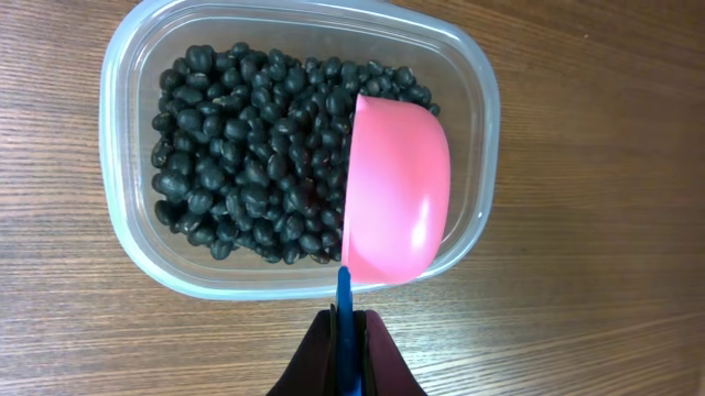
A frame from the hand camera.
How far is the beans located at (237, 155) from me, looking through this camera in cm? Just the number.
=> 14.5
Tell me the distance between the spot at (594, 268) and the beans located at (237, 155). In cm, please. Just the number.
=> 32.7
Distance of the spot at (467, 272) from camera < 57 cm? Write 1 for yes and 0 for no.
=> 1
